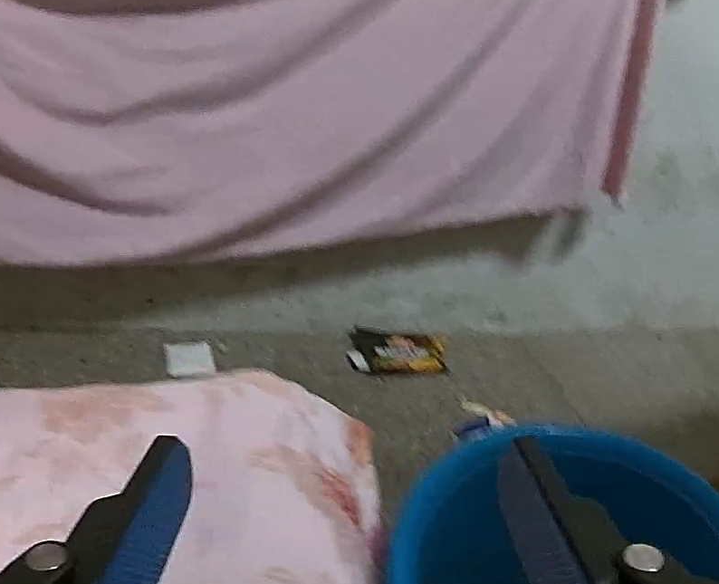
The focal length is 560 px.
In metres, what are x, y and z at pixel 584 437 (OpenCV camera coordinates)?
(0.176, 0.113, 0.399)

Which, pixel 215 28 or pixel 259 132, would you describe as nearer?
pixel 215 28

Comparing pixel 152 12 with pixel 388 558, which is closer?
pixel 388 558

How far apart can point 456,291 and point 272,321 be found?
0.43 meters

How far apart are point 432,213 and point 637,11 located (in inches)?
24.66

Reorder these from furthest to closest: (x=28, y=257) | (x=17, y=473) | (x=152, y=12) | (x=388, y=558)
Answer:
1. (x=28, y=257)
2. (x=152, y=12)
3. (x=388, y=558)
4. (x=17, y=473)

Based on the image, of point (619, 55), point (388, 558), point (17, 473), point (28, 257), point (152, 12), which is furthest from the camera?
point (619, 55)

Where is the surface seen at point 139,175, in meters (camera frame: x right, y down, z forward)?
(-0.380, -0.204, 0.895)

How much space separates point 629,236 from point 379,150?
0.77m

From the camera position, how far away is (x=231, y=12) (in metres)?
0.84

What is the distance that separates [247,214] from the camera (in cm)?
97.6

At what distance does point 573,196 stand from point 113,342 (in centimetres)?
102.4

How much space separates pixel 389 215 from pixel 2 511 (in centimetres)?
91.2

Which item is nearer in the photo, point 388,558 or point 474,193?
point 388,558

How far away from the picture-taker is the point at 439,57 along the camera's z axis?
94.1 cm

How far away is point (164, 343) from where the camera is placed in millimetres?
1126

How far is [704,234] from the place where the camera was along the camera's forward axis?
140.2 centimetres

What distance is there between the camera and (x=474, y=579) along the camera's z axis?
1.446 feet

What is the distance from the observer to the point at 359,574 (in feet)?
0.77

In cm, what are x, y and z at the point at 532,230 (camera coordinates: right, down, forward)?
(40.5, -14.5, 126.0)

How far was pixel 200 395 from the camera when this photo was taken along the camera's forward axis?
1.012 feet

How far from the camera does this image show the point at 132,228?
0.93 m

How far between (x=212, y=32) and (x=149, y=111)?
0.17 m
